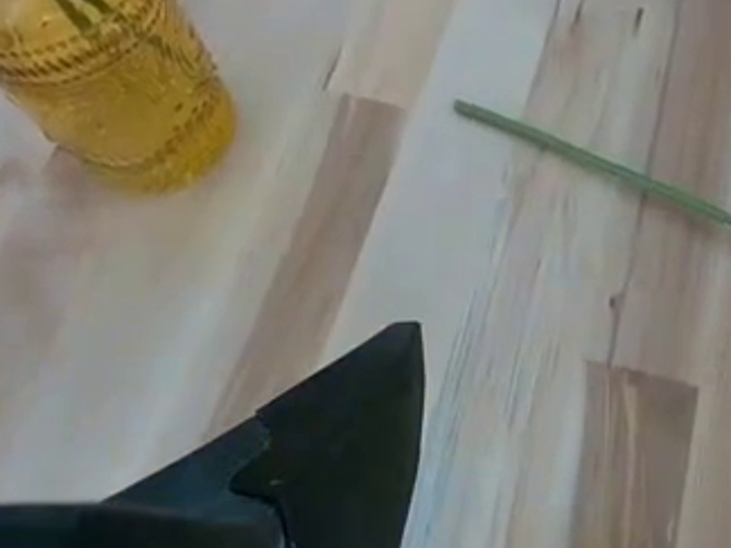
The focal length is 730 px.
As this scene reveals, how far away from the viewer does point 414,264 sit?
0.28 m

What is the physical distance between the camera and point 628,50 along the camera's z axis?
29.5cm

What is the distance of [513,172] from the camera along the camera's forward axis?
0.28 meters

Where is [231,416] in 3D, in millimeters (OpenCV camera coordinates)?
(-44, 48, 265)

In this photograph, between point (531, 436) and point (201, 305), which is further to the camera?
point (201, 305)

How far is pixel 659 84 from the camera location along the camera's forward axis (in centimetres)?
28.7

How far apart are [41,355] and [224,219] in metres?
0.08

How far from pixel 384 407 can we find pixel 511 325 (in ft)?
0.60

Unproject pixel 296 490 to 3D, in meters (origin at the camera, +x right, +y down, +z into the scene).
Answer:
(-0.005, 0.018, 0.065)

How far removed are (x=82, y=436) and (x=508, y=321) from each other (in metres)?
0.15

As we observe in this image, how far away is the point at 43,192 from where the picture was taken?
0.31m

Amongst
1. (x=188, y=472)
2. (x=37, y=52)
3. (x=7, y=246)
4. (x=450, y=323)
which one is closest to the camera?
(x=188, y=472)

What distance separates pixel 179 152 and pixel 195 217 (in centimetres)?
2.6

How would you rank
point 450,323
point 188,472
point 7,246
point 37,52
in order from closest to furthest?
point 188,472 → point 37,52 → point 450,323 → point 7,246

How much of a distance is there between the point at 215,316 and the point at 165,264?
0.03 meters

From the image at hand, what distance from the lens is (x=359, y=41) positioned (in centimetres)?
31.6

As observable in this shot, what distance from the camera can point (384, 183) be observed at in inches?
11.38

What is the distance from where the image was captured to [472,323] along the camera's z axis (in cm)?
26.3

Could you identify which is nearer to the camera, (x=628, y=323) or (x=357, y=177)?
(x=628, y=323)

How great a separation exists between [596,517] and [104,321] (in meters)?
0.18

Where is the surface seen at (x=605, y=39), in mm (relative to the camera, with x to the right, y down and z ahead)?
(103, -102, 299)

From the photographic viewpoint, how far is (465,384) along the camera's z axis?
0.839ft
